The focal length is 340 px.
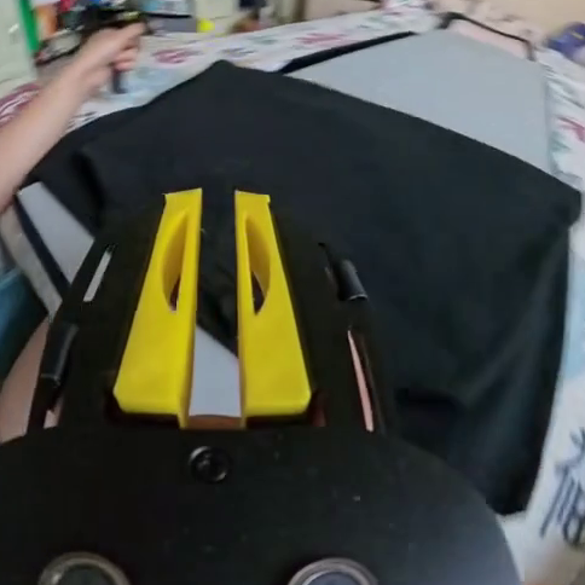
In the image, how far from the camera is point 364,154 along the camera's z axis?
1.643ft

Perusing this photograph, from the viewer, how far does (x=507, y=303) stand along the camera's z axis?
36.7 centimetres

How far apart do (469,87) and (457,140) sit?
0.484 metres

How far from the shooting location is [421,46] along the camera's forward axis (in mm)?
1107

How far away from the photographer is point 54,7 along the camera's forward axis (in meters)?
1.886

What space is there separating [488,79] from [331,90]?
0.754 meters

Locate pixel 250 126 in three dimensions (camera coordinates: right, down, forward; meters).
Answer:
(-0.062, -0.273, 0.515)

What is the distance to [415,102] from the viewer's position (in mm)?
701

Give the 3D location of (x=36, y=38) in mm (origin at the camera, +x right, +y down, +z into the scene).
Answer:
(-2320, -2294, 1915)

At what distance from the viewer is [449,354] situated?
326 mm

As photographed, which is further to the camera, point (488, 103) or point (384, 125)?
point (488, 103)

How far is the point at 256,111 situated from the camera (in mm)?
543

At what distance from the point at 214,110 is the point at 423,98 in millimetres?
525

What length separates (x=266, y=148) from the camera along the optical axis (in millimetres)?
481

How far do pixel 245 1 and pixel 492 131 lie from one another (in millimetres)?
4220

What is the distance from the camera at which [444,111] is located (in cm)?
68.6

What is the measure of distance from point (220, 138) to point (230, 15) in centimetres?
388.2

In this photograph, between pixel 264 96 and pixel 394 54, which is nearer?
pixel 264 96

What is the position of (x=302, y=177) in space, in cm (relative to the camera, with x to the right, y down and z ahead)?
(1.8, -15.6, 45.1)

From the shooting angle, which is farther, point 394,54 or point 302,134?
point 394,54

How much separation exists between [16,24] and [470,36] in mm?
3470
